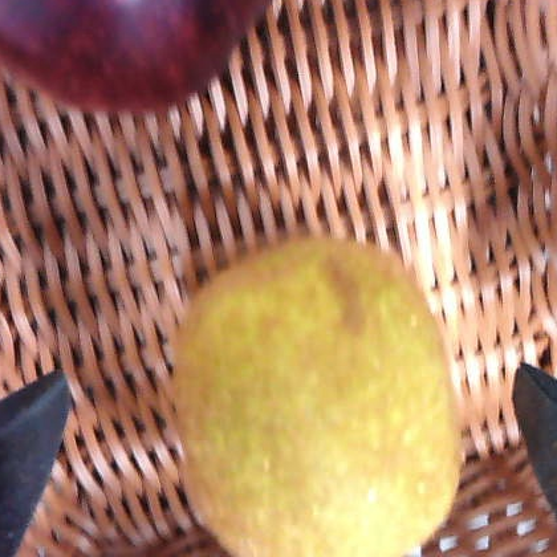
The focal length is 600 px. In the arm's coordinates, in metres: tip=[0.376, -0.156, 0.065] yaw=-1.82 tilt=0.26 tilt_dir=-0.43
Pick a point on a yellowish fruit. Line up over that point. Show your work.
Yellowish fruit: pixel (316, 398)
Spot straight below the gripper: (298, 384)
Offset right in the picture ≈ 0.002 m
Offset up in the picture ≈ 0.004 m
Picture right, in the arm's axes = (cos(yaw), sin(yaw)) = (cos(-1.82), sin(-1.82)) = (-0.247, -0.969)
Picture up, in the arm's axes = (-sin(yaw), cos(yaw)) = (0.969, -0.247)
Move = offset right * picture right + offset up * picture up = 0.002 * (-0.247, -0.969) + 0.004 * (0.969, -0.247) = (0.003, -0.003) m
Target = tip + move = (0.376, -0.156) + (0.003, -0.003) = (0.379, -0.159) m
Length of the move = sqrt(0.003^2 + (-0.003)^2) = 0.004 m
Lined up before the move (within 0.02 m)? 0.004 < 0.02, so yes
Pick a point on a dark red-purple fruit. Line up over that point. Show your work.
Dark red-purple fruit: pixel (98, 0)
Spot straight below the gripper: (298, 384)
Offset right in the picture ≈ -0.029 m
Offset up in the picture ≈ 0.067 m
Picture right, in the arm's axes = (cos(yaw), sin(yaw)) = (cos(-1.82), sin(-1.82)) = (-0.247, -0.969)
Picture up, in the arm's axes = (-sin(yaw), cos(yaw)) = (0.969, -0.247)
Move = offset right * picture right + offset up * picture up = -0.029 * (-0.247, -0.969) + 0.067 * (0.969, -0.247) = (0.072, 0.012) m
Target = tip + move = (0.376, -0.156) + (0.072, 0.012) = (0.448, -0.144) m
Length of the move = sqrt(0.072^2 + 0.012^2) = 0.073 m
Lined up before the move (within 0.02 m)? 0.073 >= 0.02, so no
